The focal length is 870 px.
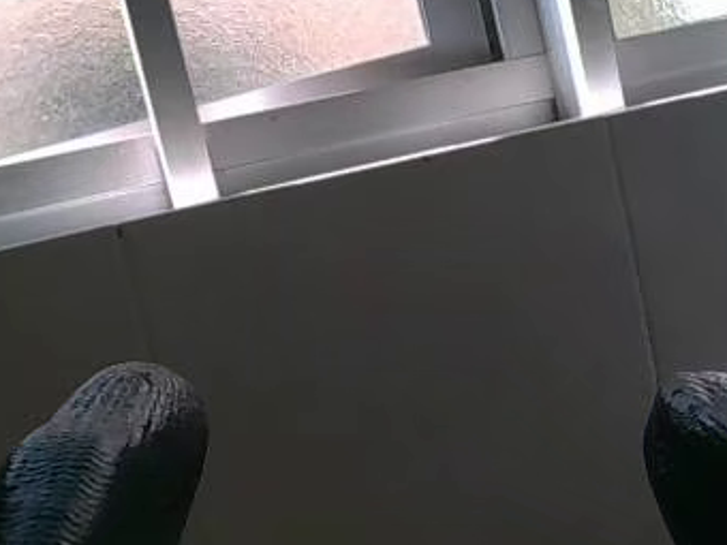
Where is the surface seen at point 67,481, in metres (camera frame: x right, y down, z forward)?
(-0.024, 0.017, 0.069)

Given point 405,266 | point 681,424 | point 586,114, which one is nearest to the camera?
point 681,424

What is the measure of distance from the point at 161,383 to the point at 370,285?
229mm

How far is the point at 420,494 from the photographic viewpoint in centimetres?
32.9

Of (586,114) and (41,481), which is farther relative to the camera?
(586,114)

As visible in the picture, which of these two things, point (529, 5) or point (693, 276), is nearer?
point (693, 276)

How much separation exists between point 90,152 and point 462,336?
0.177 metres

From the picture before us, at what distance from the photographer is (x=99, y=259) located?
297 mm

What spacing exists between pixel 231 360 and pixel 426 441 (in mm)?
80

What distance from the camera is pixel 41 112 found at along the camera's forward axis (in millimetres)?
407

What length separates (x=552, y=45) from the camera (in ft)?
1.368

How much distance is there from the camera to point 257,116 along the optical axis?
1.289ft

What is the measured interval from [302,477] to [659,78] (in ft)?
0.870

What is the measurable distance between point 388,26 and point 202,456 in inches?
14.77

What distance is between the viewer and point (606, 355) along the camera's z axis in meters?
0.344

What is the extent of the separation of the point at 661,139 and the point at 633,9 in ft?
0.485

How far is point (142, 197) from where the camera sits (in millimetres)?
375

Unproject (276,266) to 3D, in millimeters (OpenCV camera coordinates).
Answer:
(-31, -2, 311)

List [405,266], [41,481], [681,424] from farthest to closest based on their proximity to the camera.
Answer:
[405,266] → [681,424] → [41,481]

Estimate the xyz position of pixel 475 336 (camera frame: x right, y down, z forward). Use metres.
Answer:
(0.043, 0.025, 0.331)

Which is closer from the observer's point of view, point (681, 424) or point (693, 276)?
point (681, 424)

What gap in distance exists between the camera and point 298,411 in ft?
1.034

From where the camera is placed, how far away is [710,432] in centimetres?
8.5
